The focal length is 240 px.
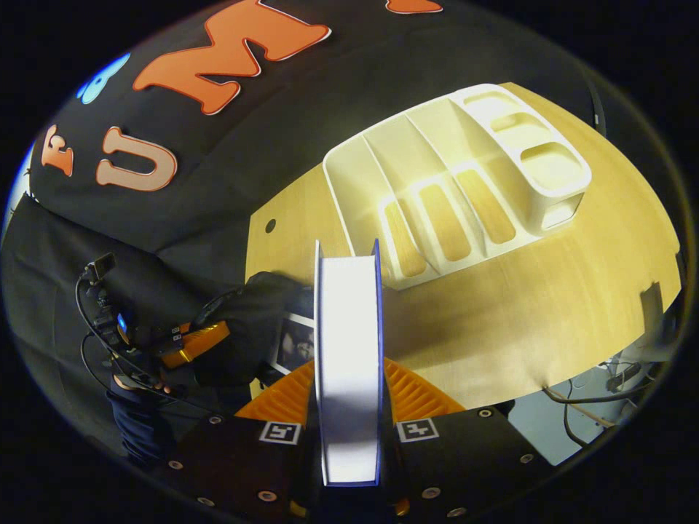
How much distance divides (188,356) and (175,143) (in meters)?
0.59

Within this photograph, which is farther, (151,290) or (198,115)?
(151,290)

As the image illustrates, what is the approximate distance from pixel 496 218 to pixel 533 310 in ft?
0.58

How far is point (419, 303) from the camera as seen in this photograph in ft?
1.24

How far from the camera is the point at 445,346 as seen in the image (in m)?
0.33

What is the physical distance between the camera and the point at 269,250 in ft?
2.32

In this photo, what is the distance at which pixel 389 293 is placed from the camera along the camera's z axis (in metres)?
0.42

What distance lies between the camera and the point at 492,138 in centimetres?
22.3

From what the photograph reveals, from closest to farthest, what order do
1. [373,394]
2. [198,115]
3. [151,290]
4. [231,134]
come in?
[373,394] → [198,115] → [231,134] → [151,290]

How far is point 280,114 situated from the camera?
44.0 cm

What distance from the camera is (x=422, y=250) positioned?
0.41 meters

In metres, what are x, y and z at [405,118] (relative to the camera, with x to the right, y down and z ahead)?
(0.087, -0.250, 0.288)

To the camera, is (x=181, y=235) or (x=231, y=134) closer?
(x=231, y=134)

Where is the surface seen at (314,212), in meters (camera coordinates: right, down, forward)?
(-0.094, -0.156, 0.626)

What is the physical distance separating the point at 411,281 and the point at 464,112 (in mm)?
330

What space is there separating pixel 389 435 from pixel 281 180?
30.29 inches

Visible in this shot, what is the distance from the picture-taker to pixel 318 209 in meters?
0.62
